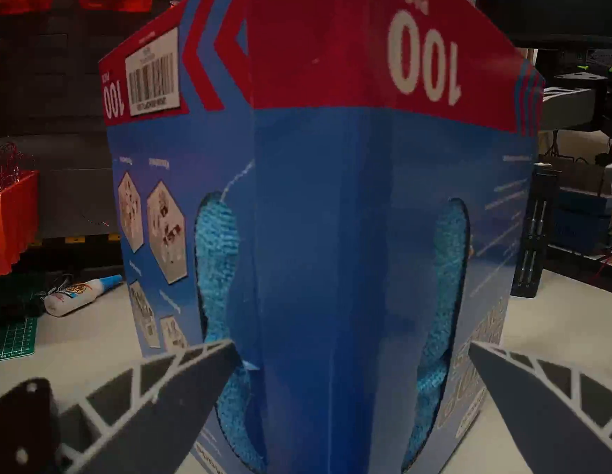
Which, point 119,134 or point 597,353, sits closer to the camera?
point 119,134

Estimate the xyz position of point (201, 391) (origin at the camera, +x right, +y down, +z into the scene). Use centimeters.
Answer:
(-2.9, 4.1, 8.9)

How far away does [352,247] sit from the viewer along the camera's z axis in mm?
76

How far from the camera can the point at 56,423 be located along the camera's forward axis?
5.4 centimetres

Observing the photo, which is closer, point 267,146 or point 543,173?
point 267,146

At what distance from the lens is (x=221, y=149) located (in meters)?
0.091

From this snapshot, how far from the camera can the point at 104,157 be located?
0.437 m

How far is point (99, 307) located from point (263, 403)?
0.378 meters

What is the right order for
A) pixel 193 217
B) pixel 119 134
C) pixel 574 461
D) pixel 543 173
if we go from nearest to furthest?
pixel 574 461
pixel 193 217
pixel 119 134
pixel 543 173

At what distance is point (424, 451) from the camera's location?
0.141 m

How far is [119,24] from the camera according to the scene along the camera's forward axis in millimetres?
405

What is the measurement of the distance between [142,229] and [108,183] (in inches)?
13.62

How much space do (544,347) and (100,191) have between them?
0.567 meters

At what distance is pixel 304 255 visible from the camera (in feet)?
0.260

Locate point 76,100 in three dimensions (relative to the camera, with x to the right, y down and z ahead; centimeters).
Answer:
(-28.8, -17.0, 40.9)

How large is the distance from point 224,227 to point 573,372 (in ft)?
0.319

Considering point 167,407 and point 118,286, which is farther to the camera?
point 118,286

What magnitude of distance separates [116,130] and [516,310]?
48.5 centimetres

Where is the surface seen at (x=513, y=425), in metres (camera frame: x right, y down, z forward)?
(0.054, 0.051, 0.077)

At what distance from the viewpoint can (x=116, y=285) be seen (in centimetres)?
47.2

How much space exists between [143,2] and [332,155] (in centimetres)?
42.8

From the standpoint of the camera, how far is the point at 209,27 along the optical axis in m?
0.085

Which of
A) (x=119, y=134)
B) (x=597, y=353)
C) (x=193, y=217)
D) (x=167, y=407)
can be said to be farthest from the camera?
(x=597, y=353)
